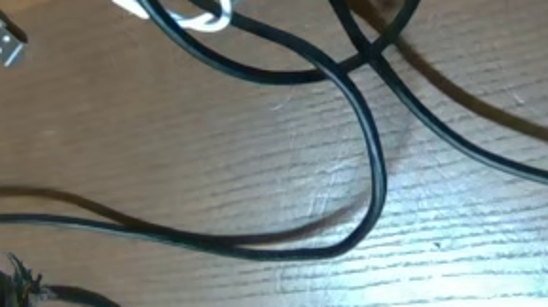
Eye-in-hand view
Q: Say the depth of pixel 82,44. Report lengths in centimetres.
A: Its depth is about 25.2 centimetres.
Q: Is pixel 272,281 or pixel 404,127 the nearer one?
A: Pixel 404,127 is closest.
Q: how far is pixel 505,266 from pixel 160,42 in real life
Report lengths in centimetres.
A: It comes to 15.5 centimetres.
